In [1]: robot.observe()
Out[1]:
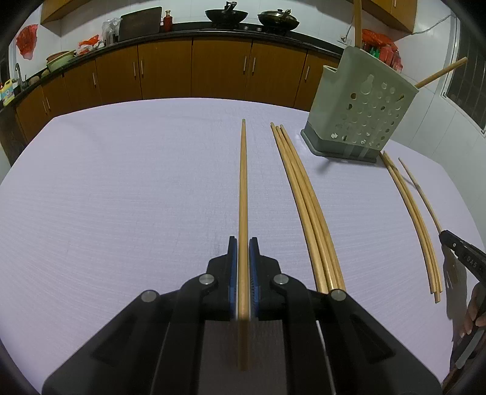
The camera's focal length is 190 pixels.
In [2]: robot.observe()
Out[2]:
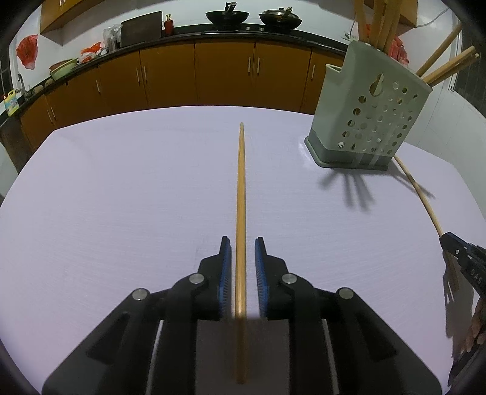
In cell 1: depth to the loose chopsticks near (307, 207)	16.4 centimetres
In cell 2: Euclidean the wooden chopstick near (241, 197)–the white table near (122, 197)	12.0 centimetres
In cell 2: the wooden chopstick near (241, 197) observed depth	16.4 centimetres
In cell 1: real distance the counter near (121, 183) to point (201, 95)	127.4 centimetres
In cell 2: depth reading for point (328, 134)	17.6 centimetres
